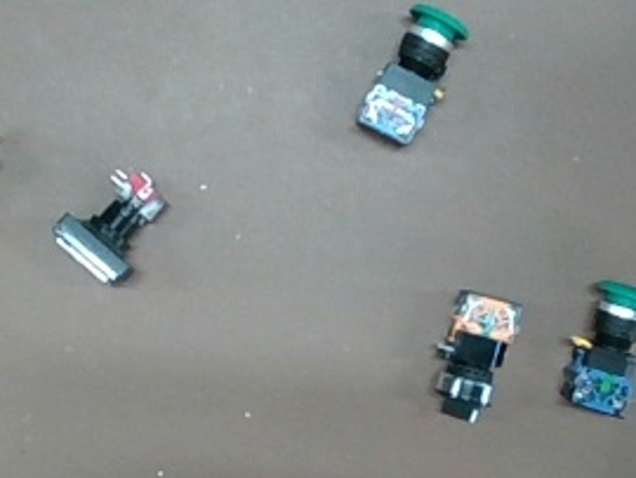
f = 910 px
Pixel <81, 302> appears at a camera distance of 563mm.
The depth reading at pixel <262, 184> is 566mm.
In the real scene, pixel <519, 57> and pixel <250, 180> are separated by 180mm, point to point.
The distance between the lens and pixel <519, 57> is 571mm.
